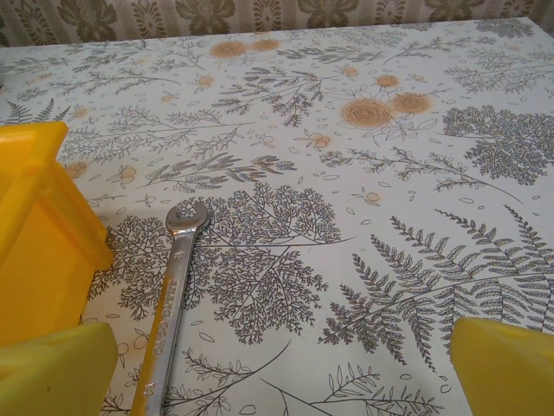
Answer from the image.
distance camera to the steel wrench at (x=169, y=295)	17.8 centimeters
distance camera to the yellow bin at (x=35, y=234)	13.3 centimeters
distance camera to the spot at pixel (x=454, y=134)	25.6 centimeters
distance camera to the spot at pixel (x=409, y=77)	31.1 centimeters
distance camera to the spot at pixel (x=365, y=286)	18.0 centimeters
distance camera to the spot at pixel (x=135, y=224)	21.6 centimeters
